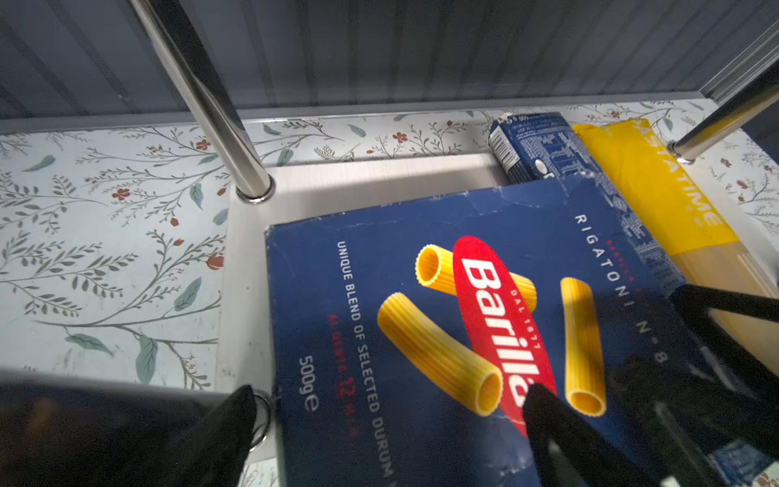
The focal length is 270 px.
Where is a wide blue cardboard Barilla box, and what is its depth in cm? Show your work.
Pixel: (421, 317)
Edges: (275, 355), (679, 319)
Apparent size = √((679 − 275)² + (355 − 319)²) = 406 px
Physical size ≈ 18.4 cm
Distance = focal length × physical size / apparent size = 270 × 18.4 / 406 = 12.2 cm
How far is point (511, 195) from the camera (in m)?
0.15
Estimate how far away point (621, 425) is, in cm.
10.7
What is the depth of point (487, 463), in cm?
9.8
